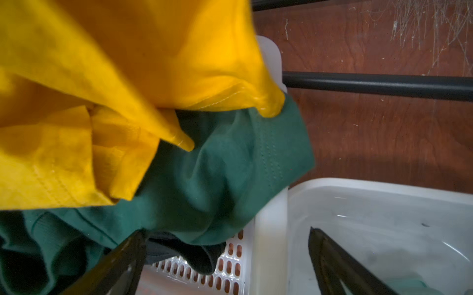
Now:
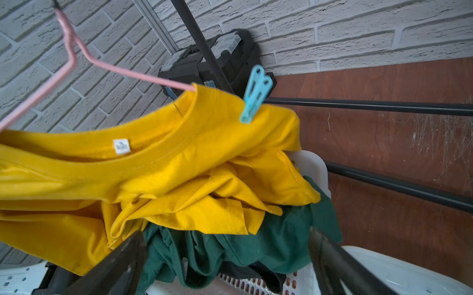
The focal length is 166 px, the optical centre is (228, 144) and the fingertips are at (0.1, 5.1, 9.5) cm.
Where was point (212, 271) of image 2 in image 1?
[51, 278]
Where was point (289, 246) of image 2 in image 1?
[213, 197]
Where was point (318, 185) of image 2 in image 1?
[272, 78]
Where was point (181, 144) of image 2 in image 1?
out of view
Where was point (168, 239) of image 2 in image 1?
out of view
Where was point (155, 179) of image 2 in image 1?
out of view
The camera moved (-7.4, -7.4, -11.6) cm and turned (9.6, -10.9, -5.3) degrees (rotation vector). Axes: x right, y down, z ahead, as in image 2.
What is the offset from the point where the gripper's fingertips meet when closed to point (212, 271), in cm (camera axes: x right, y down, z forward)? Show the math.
In image 1: (51, 278)
Lens distortion: small
With the camera's turn undone = (51, 278) rotated by (-9.6, 10.9, 5.3) degrees = (78, 284)
Shift in x = 78 - 212 = -134 px
Pixels from centre = 78 - 228 = -150 px
Depth = (focal length * move right - pixels from centre * move ahead) / shift = (166 * (-7.4) - (-150) * (-11.6)) / (-134) = (-1228.4 - 1740) / (-134) = -2968.4 / (-134) = 22.2 cm
Right of the camera ≈ -2.0 cm
Down from the camera ≈ 15.8 cm
From the fingertips = (right, down, depth) - fingertips = (-2.0, 15.8, 22.2) - (0.1, 5.1, 9.5) = (-2.1, 10.7, 12.7) cm
Between the fingers? no
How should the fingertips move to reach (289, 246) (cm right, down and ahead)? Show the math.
In image 1: (213, 197)
Lens distortion: small
With the camera's turn undone = (213, 197) rotated by (-9.6, 10.9, 5.3) degrees = (238, 229)
Shift in x = 238 - 289 = -51 px
Pixels from centre = 238 - 228 = 10 px
Depth = (focal length * move right - pixels from centre * move ahead) / shift = (166 * (-7.4) - 10 * (-11.6)) / (-51) = (-1228.4 - (-116)) / (-51) = -1112.4 / (-51) = 21.8 cm
Right of the camera ≈ 8.1 cm
Down from the camera ≈ 12.5 cm
From the fingertips = (right, down, depth) - fingertips = (8.1, 12.5, 21.8) - (0.1, 5.1, 9.5) = (8.0, 7.4, 12.3) cm
Between the fingers? no
